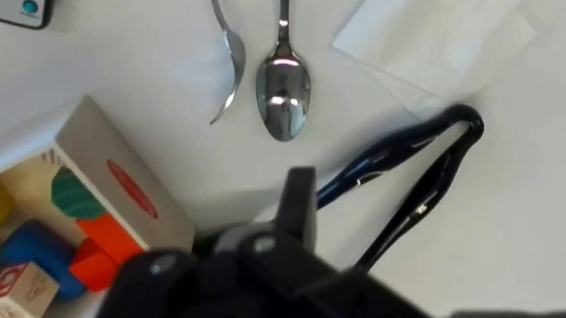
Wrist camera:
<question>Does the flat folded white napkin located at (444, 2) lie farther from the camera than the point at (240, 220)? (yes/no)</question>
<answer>no</answer>
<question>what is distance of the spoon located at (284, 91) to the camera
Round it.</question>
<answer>around 37 cm</answer>
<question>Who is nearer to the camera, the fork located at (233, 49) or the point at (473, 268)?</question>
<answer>the fork located at (233, 49)</answer>
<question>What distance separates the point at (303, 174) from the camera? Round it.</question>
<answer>around 15 cm</answer>
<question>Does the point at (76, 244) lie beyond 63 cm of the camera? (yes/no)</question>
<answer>no</answer>
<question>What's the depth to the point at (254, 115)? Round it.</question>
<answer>around 41 cm</answer>
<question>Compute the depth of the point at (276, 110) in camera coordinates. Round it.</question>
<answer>around 38 cm</answer>
